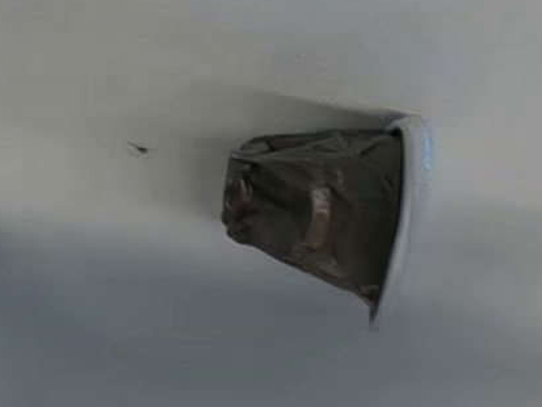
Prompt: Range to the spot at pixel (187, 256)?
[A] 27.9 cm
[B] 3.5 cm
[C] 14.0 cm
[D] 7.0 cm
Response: C

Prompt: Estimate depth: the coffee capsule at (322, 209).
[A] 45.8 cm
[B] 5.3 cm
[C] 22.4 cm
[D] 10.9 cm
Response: D

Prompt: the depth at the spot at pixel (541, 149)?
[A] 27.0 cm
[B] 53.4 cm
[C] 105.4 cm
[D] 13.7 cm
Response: D

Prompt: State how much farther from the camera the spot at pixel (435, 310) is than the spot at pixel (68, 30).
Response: 2.3 cm.

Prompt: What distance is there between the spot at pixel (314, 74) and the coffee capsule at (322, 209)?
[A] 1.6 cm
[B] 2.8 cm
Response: B

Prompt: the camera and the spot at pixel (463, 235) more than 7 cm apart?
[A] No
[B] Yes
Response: B

